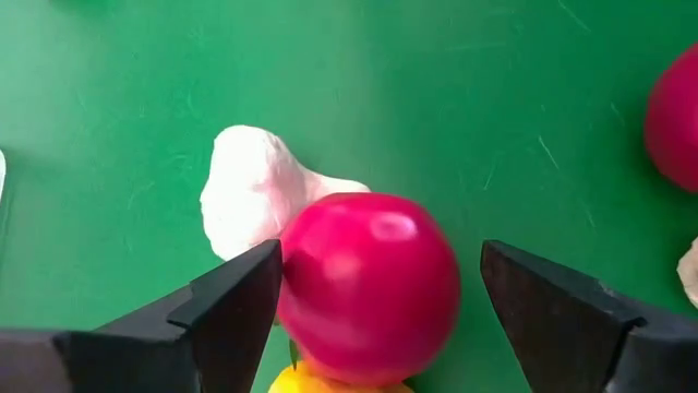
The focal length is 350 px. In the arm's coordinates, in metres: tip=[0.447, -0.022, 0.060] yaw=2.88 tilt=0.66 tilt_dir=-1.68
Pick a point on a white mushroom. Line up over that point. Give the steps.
White mushroom: pixel (260, 189)
Where the gripper would land: (384, 262)
Offset right in the image ≈ -0.049 m
Offset up in the image ≈ 0.031 m
Image right, in the arm's axes = (cos(yaw), sin(yaw)) = (cos(2.88), sin(2.88)) = (-0.966, 0.259)
Image up, in the arm's axes = (-sin(yaw), cos(yaw)) = (-0.259, -0.966)
Move = offset right × image right + offset up × image up = -0.049 × (-0.966, 0.259) + 0.031 × (-0.259, -0.966) = (0.039, -0.043) m
Target = tip + move = (0.447, -0.022) + (0.039, -0.043) = (0.486, -0.065) m
Distance to move = √(0.039² + (-0.043)²) = 0.058 m
Lined up before moving (within 0.02 m)? 0.058 ≥ 0.02, so no
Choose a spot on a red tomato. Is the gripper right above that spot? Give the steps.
Red tomato: pixel (369, 300)
Where the gripper would land: (384, 262)
Offset right in the image ≈ -0.005 m
Offset up in the image ≈ -0.012 m
Image right, in the arm's axes = (cos(yaw), sin(yaw)) = (cos(2.88), sin(2.88)) = (-0.966, 0.259)
Image up, in the arm's axes = (-sin(yaw), cos(yaw)) = (-0.259, -0.966)
Move = offset right × image right + offset up × image up = -0.005 × (-0.966, 0.259) + (-0.012) × (-0.259, -0.966) = (0.008, 0.010) m
Target = tip + move = (0.447, -0.022) + (0.008, 0.010) = (0.455, -0.012) m
Distance to move = √(0.008² + 0.010²) = 0.013 m
Lined up (within 0.02 m)? 0.013 < 0.02, so yes
